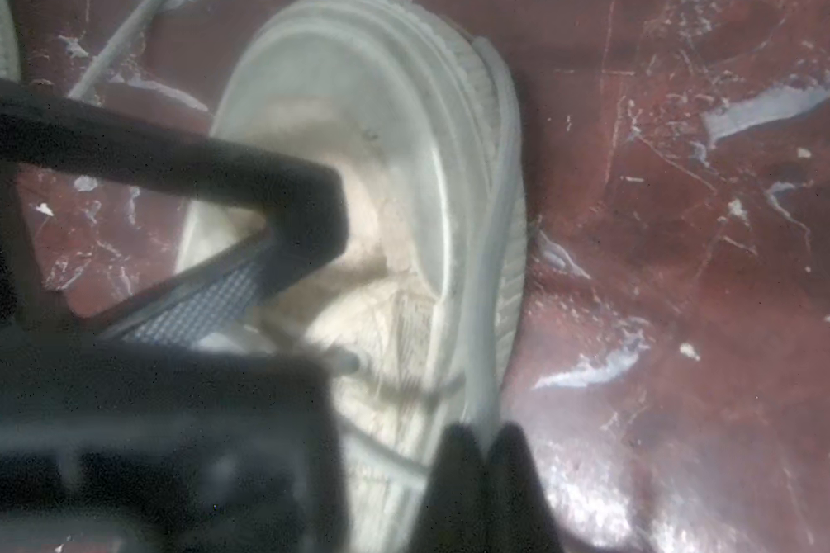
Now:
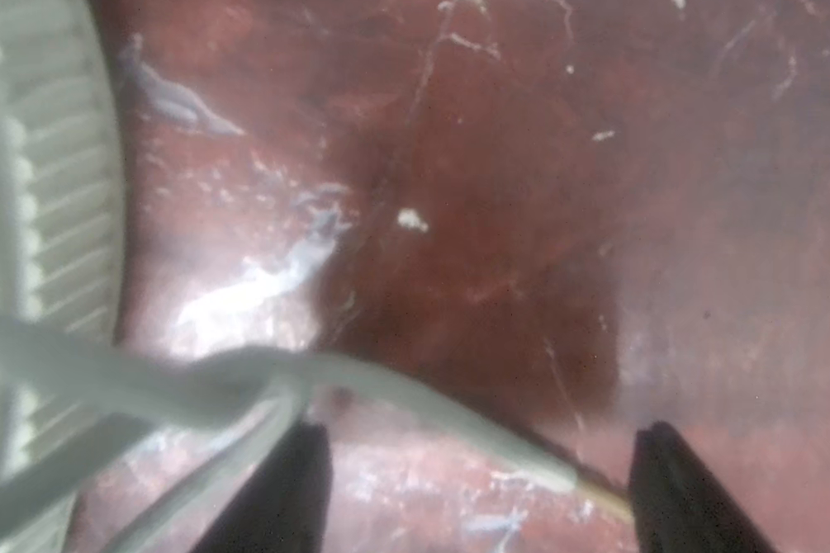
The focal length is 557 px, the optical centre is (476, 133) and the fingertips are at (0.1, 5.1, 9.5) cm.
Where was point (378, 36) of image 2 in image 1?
[678, 232]
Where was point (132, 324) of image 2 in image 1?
[509, 382]
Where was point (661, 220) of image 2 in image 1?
out of view
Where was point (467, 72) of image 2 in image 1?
[734, 261]
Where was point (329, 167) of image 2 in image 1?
[639, 307]
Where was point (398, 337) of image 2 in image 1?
[673, 433]
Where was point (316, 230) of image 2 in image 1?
[626, 346]
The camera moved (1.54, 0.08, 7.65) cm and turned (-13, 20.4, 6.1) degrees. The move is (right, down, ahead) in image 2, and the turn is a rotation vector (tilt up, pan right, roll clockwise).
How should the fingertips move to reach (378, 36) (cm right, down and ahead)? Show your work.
In image 1: (678, 232)
Lens distortion: small
With the camera's turn undone = (678, 232) rotated by (13, -20.4, -6.1) degrees = (472, 91)
Parallax in x = 472 − 378 = 94 px
Pixels from centre = 472 − 476 = -4 px
Depth = (focal length × move right − pixels from centre × move ahead) ÷ parallax = (557 × 1.54 − (-4) × 7.65) ÷ 94 = (857.78 − (-30.6)) ÷ 94 = 888.38 ÷ 94 = 9.5 cm
Right of the camera ≈ -1.7 cm
Down from the camera ≈ -1.5 cm
Offset = (right, down, depth) − fingertips = (-1.7, -1.5, 9.5) − (0.1, 5.1, 9.5) = (-1.8, -6.6, 0.0) cm
Between the fingers? no
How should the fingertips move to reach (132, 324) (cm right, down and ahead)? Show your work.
In image 1: (509, 382)
Lens distortion: small
With the camera's turn undone = (509, 382) rotated by (13, -20.4, -6.1) degrees = (329, 253)
Parallax in x = 329 − 132 = 197 px
Pixels from centre = 329 − 476 = -147 px
Depth = (focal length × move right − pixels from centre × move ahead) ÷ parallax = (557 × 1.54 − (-147) × 7.65) ÷ 197 = (857.78 − (-1124.55)) ÷ 197 = 1982.33 ÷ 197 = 10.1 cm
Right of the camera ≈ -6.2 cm
Down from the camera ≈ 3.2 cm
Offset = (right, down, depth) − fingertips = (-6.2, 3.2, 10.1) − (0.1, 5.1, 9.5) = (-6.3, -1.9, 0.6) cm
Between the fingers? no
